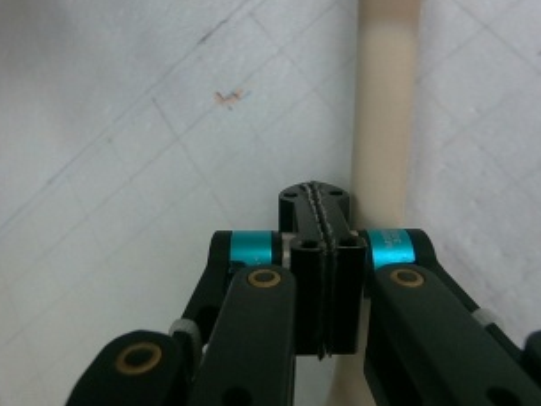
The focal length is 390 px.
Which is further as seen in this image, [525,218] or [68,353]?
[68,353]

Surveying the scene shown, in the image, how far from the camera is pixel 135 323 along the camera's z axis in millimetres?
133

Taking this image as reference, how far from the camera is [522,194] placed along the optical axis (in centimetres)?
9.8

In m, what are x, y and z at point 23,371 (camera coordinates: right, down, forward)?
(-0.095, 0.065, 0.148)

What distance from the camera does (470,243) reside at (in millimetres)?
100

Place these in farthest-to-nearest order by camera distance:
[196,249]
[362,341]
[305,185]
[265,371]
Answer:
[196,249]
[305,185]
[362,341]
[265,371]

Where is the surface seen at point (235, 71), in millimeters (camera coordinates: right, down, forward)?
(-12, -46, 135)

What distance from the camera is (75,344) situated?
0.463ft

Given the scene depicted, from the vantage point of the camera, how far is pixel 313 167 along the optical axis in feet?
0.391

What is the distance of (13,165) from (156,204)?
81 mm

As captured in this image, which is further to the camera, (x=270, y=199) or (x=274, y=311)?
(x=270, y=199)

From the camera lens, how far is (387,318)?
0.210ft

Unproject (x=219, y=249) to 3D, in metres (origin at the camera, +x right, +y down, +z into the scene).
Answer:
(-0.011, 0.010, 0.085)

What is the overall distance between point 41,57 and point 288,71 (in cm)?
12.1

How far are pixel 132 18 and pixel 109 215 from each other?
81 mm

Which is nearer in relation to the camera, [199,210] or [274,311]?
[274,311]

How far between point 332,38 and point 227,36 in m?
0.039

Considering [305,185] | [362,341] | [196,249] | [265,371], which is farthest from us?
[196,249]

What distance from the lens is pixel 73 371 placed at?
140 mm

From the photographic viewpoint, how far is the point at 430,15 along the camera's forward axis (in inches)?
4.48

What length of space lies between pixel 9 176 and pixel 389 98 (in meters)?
0.161

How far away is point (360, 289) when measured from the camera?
7.6cm

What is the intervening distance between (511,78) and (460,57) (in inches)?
0.58
